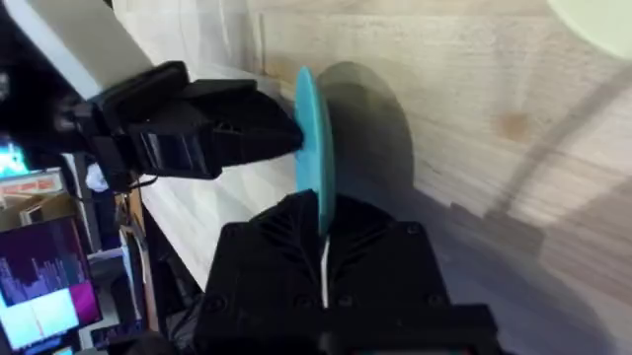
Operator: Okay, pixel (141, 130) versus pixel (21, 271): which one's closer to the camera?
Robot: Pixel (141, 130).
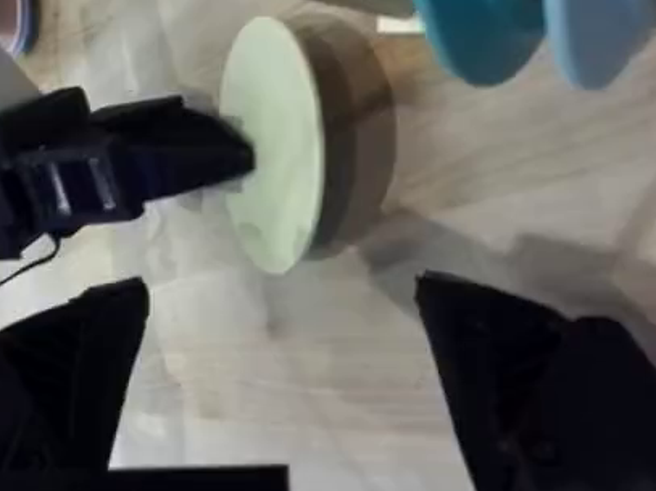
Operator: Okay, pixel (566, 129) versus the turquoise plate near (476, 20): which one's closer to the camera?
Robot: The turquoise plate near (476, 20).
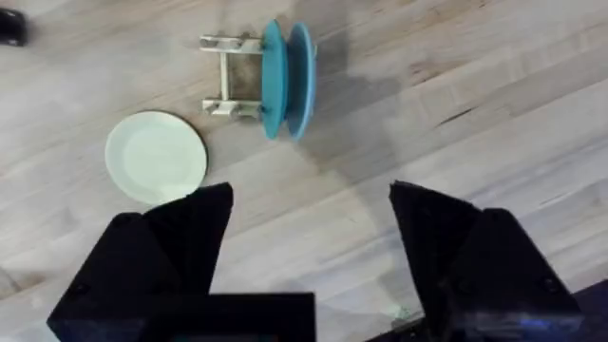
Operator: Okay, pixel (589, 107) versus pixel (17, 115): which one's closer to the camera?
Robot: Pixel (17, 115).
